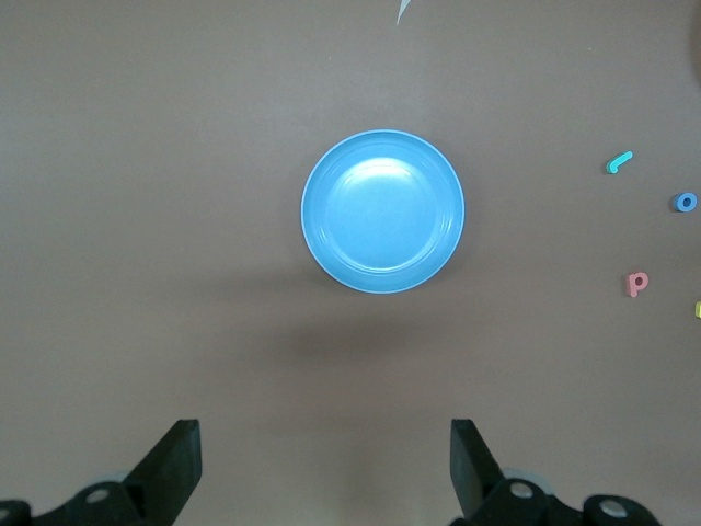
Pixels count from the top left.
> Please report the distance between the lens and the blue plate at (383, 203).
about 526 millimetres
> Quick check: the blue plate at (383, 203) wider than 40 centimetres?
no
